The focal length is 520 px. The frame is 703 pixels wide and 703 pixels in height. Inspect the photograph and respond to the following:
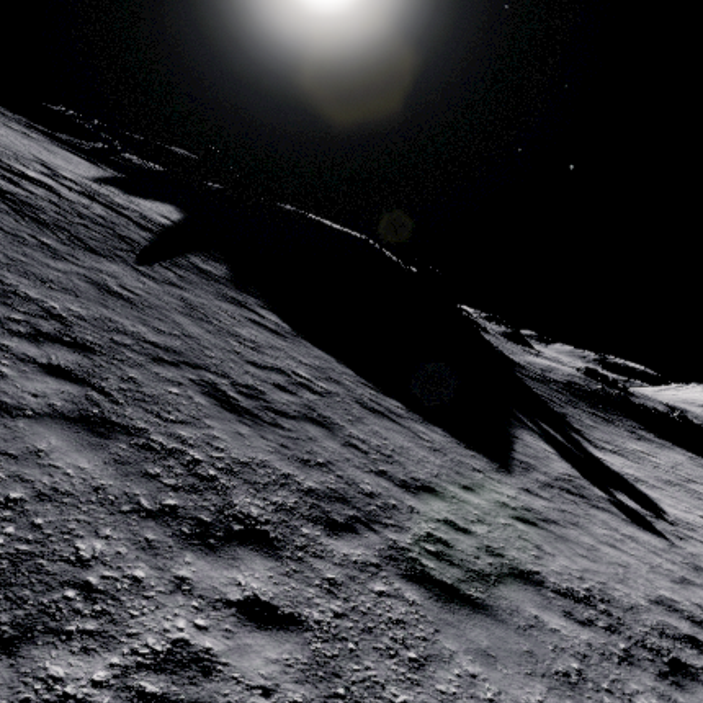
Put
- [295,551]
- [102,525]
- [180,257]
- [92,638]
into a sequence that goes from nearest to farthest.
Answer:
[92,638]
[102,525]
[295,551]
[180,257]

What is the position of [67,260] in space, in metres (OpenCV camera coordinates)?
(-5.75, -1.94, 11.39)

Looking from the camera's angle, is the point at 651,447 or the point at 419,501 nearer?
the point at 419,501

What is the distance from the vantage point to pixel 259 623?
15.4 ft

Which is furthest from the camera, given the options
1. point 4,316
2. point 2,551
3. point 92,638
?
point 4,316

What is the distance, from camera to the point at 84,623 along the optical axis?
4.07m

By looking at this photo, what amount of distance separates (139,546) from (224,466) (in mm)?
1885

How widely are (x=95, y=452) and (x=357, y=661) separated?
332 centimetres

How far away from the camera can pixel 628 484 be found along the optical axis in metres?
17.2

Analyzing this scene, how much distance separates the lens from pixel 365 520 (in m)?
7.16

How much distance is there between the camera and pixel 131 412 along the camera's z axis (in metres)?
6.98

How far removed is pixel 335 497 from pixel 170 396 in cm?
276

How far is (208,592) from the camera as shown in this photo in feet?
15.8

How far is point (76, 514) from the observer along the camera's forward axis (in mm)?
4979

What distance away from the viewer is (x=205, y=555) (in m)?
5.23

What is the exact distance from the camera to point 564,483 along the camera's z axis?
13.8 metres

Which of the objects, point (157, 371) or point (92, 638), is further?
point (157, 371)

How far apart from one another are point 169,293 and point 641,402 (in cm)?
4505

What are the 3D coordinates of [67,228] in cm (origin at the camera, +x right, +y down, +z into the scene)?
(-702, -318, 1380)

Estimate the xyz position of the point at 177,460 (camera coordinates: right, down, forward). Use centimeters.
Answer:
(-194, 120, 646)

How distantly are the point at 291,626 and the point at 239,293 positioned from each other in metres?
12.8

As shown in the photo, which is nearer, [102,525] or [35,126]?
[102,525]

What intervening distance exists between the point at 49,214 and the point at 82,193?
18.3 feet
